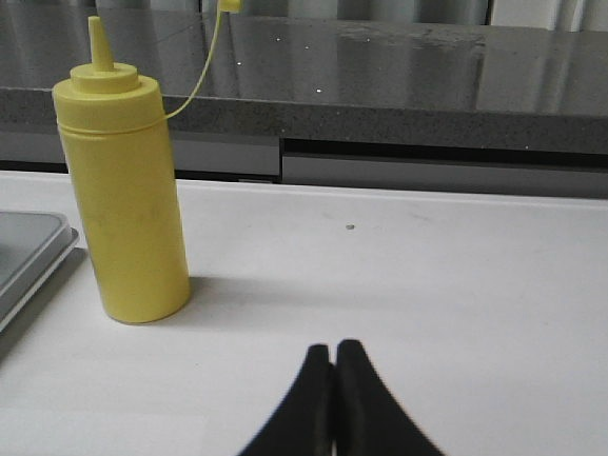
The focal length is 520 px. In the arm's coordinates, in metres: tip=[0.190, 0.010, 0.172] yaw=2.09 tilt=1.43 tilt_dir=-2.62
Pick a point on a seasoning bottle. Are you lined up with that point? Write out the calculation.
Seasoning bottle: pixel (121, 195)
Spot straight below the gripper: below the picture
Gap right in the picture ≈ -0.133 m
Gap up in the picture ≈ 0.202 m
Picture right, in the arm's axes = (cos(yaw), sin(yaw)) = (cos(2.09), sin(2.09)) = (-0.496, 0.868)
Picture up, in the arm's axes = (-sin(yaw), cos(yaw)) = (-0.868, -0.496)
Move = gap right × picture right + gap up × picture up = -0.133 × (-0.496, 0.868) + 0.202 × (-0.868, -0.496) = (-0.109, -0.216) m
New position = tip + move = (0.190, 0.010) + (-0.109, -0.216) = (0.081, -0.206) m
Length of the move = √((-0.109)² + (-0.216)²) = 0.242 m
Lined up (within 0.02 m)? 0.242 ≥ 0.02, so no
